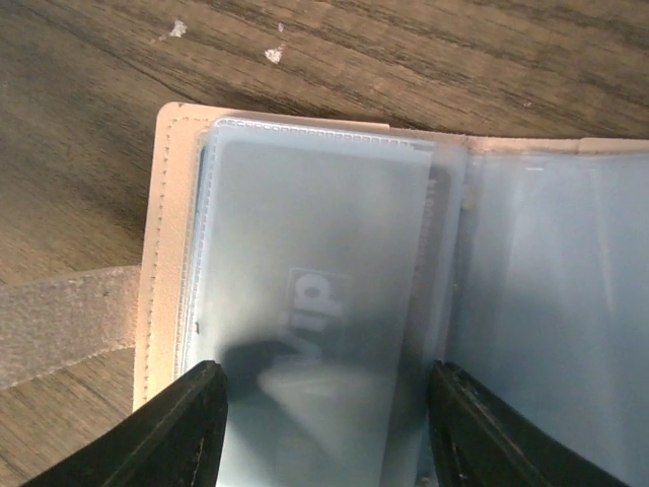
Prompt: Camera-to-light blue card near (314,294) range? Use centimetres. Round it.
Response: 9 cm

Prompt: Please tell me the depth of the spot at pixel (544,107) as seen from the camera. Use centimetres. Round it.
Response: 10 cm

Prompt: Farther one, the spot at pixel (454,347) or the spot at pixel (53,434)?
Response: the spot at pixel (53,434)

Prompt: In the actual world, the spot at pixel (615,324) is how far from the light blue card near (314,294)? Use centimetres. Round it.
Response: 7 cm

